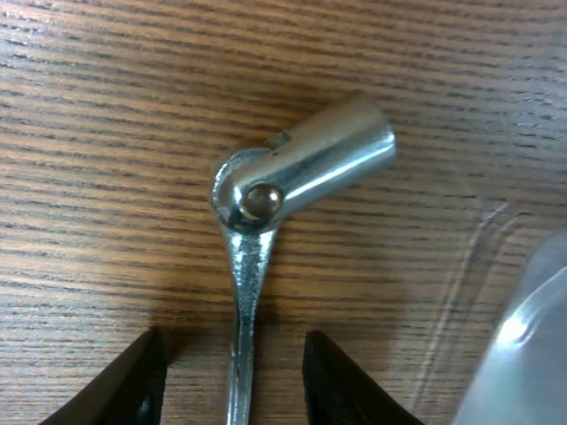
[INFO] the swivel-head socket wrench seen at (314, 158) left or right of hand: Right
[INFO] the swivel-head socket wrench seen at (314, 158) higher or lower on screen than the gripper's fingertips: Higher
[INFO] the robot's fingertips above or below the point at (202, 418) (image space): Above
